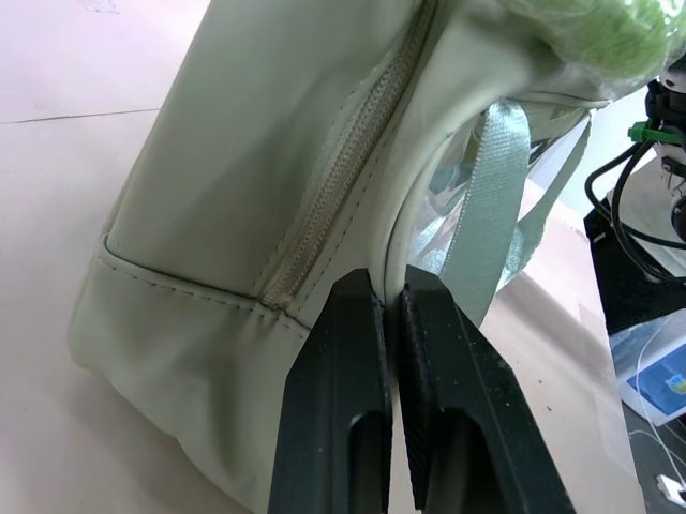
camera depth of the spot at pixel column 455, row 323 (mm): 69
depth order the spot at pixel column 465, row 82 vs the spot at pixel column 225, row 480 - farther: spot at pixel column 225, row 480
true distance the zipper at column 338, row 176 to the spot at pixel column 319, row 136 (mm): 10
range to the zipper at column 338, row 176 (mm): 100
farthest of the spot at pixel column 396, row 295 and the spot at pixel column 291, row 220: spot at pixel column 291, row 220
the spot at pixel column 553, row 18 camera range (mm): 81
